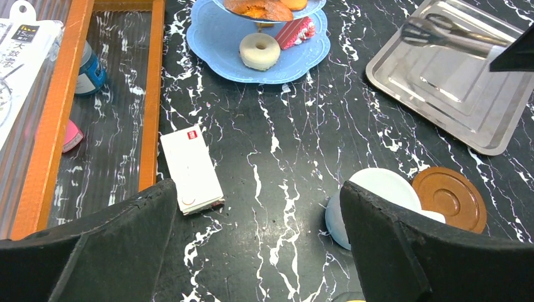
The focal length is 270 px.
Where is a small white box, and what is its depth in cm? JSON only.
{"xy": [193, 175], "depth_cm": 35.0}
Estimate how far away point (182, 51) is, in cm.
48.5
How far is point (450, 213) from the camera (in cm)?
38.1
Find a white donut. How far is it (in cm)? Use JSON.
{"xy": [258, 46], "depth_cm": 46.4}
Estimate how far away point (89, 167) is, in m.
0.379
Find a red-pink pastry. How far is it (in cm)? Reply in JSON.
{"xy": [297, 31], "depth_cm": 48.2}
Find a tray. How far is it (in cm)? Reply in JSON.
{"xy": [471, 100], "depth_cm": 48.2}
